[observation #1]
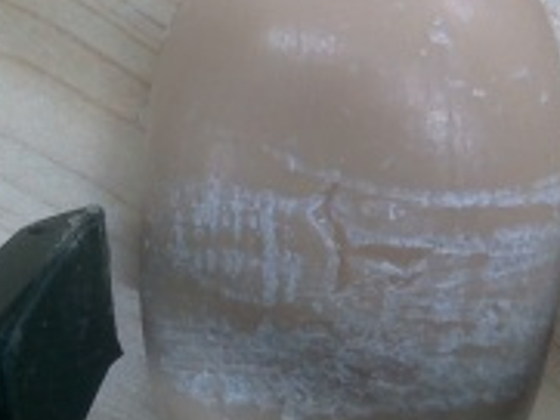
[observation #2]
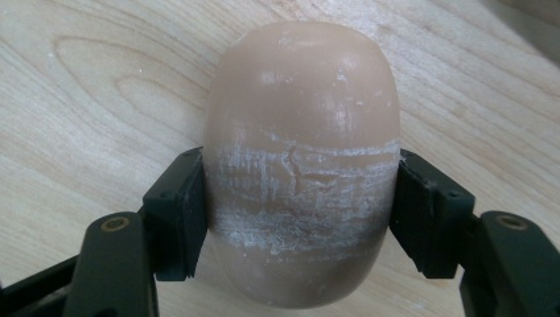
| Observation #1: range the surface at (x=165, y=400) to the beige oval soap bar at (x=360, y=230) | 1.4 inches. |
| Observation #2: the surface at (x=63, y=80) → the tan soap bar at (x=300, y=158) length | 3.4 inches. |
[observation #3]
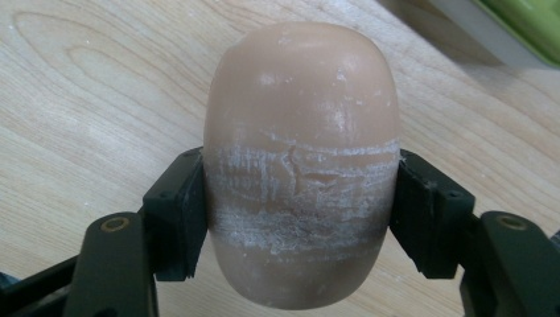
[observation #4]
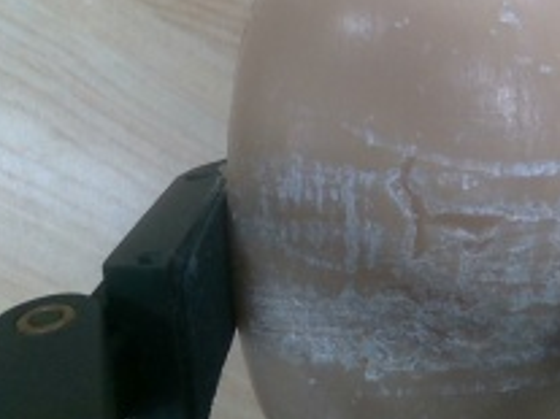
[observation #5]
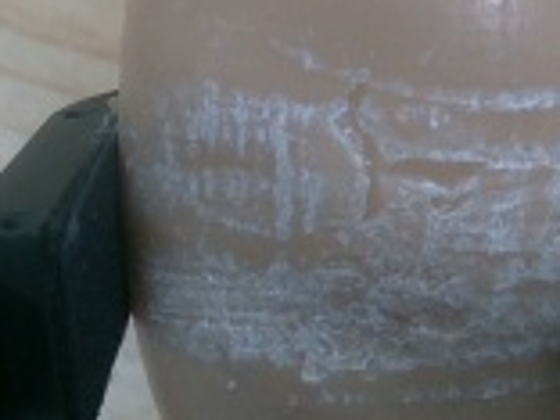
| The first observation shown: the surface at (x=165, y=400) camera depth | 3.3 inches. |
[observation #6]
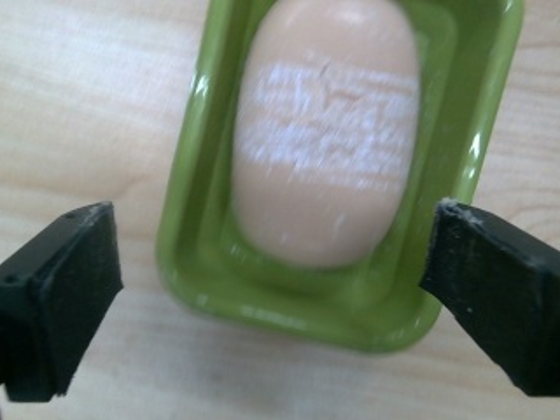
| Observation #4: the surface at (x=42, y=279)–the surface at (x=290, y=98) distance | 5.0 inches. |
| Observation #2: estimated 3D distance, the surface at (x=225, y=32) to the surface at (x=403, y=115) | 2.7 inches. |
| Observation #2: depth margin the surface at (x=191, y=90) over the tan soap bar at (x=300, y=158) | 1.1 inches. |
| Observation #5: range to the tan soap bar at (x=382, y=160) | 2.8 inches. |
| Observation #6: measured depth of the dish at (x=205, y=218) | 4.9 inches. |
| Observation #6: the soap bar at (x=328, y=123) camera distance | 4.3 inches. |
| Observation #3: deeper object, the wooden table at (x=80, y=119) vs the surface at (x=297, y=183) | The wooden table at (x=80, y=119). |
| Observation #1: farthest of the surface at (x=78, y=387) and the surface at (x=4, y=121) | The surface at (x=4, y=121). |
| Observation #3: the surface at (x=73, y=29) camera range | 4.5 inches. |
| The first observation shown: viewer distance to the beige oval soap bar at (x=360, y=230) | 2.8 inches. |
